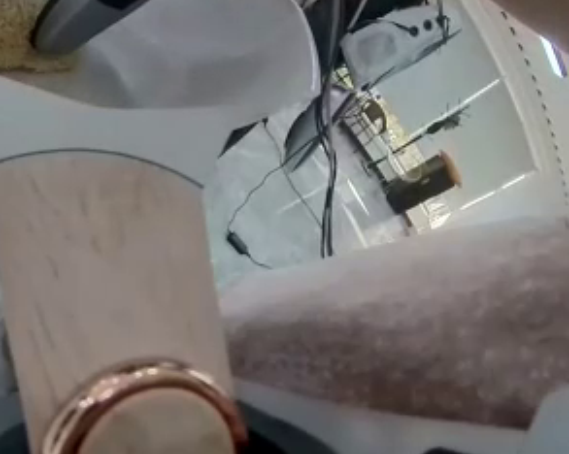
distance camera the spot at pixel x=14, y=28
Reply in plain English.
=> The camera is separated from the spot at pixel x=14, y=28 by 8.8 cm.
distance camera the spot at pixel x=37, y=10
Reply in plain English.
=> The camera is separated from the spot at pixel x=37, y=10 by 9.3 cm.
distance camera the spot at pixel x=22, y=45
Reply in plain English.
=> The camera is separated from the spot at pixel x=22, y=45 by 9.8 cm.
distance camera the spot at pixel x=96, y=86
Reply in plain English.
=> The camera is separated from the spot at pixel x=96, y=86 by 16.4 cm.
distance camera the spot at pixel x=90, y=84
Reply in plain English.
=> The camera is separated from the spot at pixel x=90, y=84 by 16.0 cm.
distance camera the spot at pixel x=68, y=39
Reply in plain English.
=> The camera is separated from the spot at pixel x=68, y=39 by 11.3 cm.
